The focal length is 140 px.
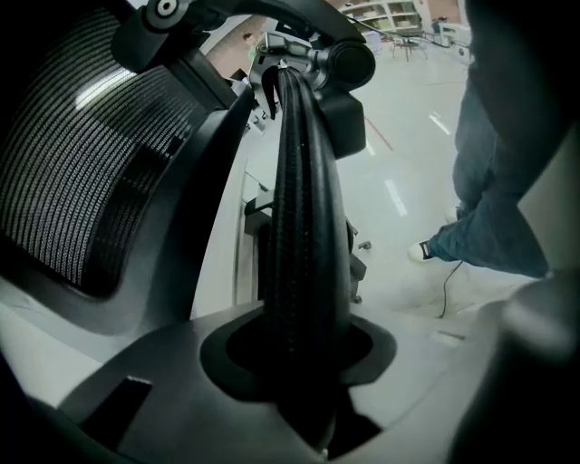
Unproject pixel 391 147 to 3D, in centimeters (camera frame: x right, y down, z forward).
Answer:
(95.3, -80.9, 101.2)

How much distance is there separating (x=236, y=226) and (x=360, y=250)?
863 millimetres

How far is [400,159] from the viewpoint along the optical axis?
3.102 ft

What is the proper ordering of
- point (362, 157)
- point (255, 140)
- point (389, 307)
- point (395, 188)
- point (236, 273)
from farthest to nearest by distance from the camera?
point (255, 140)
point (362, 157)
point (395, 188)
point (389, 307)
point (236, 273)

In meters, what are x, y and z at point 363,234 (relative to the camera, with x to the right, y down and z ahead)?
(0.560, 0.017, 0.981)

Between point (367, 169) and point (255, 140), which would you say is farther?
point (255, 140)

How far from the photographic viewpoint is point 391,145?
1.011m

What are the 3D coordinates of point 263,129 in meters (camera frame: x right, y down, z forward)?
(-0.571, -2.138, 2.427)

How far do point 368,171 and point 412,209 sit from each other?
0.513 m

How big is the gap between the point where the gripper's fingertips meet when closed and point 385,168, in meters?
1.369

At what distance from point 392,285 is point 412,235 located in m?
0.379

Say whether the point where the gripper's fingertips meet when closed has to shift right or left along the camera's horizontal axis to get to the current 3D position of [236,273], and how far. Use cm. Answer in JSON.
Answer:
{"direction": "left", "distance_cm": 24.9}

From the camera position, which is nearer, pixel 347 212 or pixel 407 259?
pixel 407 259

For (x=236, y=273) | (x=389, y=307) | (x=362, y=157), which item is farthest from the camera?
(x=362, y=157)

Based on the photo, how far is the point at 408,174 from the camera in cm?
88.5

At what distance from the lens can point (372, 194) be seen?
1.028 m

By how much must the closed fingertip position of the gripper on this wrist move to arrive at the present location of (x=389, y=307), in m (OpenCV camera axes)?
(0.650, 0.454, 0.624)

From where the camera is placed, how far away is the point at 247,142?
267.7 centimetres

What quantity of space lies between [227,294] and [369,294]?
0.893 metres

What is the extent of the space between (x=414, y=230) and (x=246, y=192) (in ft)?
3.826

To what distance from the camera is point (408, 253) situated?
764mm

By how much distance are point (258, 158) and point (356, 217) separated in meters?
1.935

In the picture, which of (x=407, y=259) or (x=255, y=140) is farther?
(x=255, y=140)

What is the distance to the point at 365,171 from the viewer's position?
43.54 inches

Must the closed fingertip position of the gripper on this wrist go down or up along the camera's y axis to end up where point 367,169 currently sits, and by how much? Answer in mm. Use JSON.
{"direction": "up", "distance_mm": 624}

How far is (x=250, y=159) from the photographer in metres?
2.316

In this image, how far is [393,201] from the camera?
3.007ft
